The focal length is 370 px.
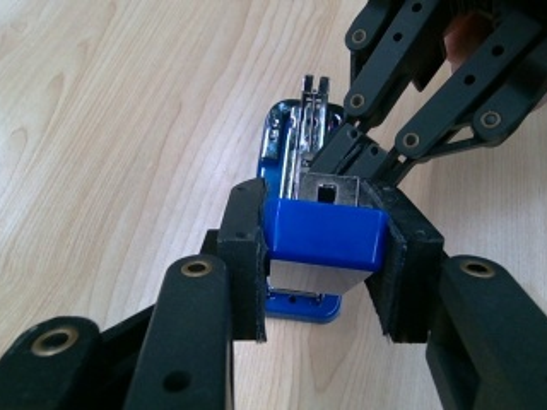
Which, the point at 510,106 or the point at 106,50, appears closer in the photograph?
the point at 510,106

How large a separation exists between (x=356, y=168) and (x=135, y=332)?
0.084m

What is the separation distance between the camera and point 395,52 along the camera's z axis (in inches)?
4.65

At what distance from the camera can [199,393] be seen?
0.047 metres

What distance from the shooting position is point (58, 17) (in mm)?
292

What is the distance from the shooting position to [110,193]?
0.727 feet

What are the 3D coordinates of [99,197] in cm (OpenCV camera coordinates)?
(-10.3, -0.5, 22.1)

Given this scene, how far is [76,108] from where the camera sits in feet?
0.823

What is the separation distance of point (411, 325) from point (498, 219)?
176 mm

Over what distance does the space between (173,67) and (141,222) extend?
0.123 meters

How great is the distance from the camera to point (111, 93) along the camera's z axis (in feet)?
0.844

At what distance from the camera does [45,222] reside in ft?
0.698

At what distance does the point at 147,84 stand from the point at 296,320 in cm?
19.0

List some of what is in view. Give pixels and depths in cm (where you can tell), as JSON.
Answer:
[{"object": "desk", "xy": [40, 128], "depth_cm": 24.3}, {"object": "opened stapler", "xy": [323, 229], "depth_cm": 7.6}, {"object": "silver staple channel", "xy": [310, 128]}]

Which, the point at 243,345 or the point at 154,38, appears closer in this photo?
the point at 243,345

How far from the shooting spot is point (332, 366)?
179 mm

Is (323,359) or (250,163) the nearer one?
(323,359)

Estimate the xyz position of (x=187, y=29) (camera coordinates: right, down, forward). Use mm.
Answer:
(-67, -136, 287)
